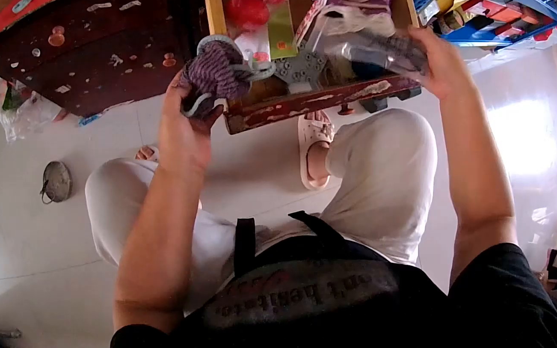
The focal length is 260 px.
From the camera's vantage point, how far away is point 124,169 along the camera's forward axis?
0.334 meters

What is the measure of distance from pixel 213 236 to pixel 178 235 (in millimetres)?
94

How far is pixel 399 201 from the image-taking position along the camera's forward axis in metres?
0.383

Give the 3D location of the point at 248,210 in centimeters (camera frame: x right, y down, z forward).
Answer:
(-8.6, 10.7, 75.4)

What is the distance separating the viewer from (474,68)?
1.086 metres

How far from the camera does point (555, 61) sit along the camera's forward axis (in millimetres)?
1111

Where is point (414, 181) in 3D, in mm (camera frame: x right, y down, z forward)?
(210, 14, 371)

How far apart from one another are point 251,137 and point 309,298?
1.935ft

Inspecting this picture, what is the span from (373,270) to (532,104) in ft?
5.992

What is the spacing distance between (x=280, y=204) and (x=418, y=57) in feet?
1.901

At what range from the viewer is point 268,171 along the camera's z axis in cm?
78.1

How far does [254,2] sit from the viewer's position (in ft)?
1.002

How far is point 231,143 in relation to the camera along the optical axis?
0.750 meters

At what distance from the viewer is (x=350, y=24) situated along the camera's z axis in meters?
0.286

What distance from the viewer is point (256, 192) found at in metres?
0.768

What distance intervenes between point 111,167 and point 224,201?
43.5 cm

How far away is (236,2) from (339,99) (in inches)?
8.01

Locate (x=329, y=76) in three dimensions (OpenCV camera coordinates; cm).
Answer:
(8.6, -16.9, 42.9)
